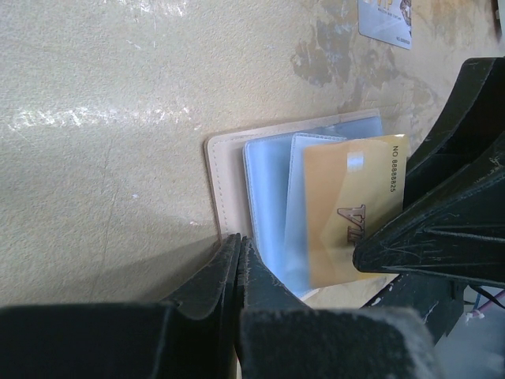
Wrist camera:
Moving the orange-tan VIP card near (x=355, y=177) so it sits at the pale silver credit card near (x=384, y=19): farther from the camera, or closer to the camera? Farther
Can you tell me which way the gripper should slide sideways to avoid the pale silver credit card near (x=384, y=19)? Left
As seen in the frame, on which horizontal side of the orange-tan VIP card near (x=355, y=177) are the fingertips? Left
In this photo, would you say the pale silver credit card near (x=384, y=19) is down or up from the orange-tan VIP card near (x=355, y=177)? Up
